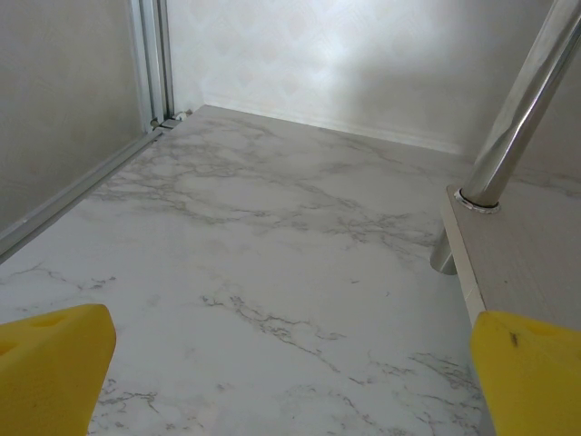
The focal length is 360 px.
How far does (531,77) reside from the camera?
19.7cm

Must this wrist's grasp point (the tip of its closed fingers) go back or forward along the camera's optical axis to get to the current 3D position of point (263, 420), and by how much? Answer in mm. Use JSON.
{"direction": "forward", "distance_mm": 87}

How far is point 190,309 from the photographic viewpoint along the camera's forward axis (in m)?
0.23

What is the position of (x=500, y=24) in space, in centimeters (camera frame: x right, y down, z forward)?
(22.9, -20.8, 38.1)

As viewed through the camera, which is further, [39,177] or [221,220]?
[39,177]

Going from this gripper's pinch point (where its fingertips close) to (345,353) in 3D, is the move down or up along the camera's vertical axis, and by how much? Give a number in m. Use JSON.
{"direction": "down", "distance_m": 0.055}

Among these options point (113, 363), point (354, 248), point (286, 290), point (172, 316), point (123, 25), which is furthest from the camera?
point (123, 25)

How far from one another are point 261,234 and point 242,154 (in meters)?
0.14

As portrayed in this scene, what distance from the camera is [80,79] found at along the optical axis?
0.38 metres

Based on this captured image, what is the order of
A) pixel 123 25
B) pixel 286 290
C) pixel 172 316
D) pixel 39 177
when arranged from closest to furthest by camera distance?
pixel 172 316, pixel 286 290, pixel 39 177, pixel 123 25

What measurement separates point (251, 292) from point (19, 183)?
0.844 feet

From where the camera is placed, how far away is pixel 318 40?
1.420 feet

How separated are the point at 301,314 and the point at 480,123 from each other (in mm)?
363

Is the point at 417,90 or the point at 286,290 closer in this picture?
the point at 286,290

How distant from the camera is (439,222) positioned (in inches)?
13.52

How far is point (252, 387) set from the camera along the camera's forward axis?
0.20 metres

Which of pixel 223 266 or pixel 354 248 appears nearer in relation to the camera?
pixel 223 266

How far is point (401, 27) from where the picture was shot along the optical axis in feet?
1.33

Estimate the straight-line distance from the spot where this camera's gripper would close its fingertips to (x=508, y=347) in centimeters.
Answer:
5.1

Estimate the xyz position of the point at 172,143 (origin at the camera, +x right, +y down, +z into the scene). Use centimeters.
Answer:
(-13.6, -8.5, 41.2)

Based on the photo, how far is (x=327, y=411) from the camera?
19.0cm

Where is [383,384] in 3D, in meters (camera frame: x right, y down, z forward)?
(0.055, 0.098, 0.205)

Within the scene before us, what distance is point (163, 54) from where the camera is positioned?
0.48 m

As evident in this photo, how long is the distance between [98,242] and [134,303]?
71mm

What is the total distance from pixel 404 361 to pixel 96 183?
336mm

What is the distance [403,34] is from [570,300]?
1.114 feet

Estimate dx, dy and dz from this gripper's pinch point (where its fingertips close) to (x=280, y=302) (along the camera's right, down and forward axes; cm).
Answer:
(-0.7, 3.0, 14.9)
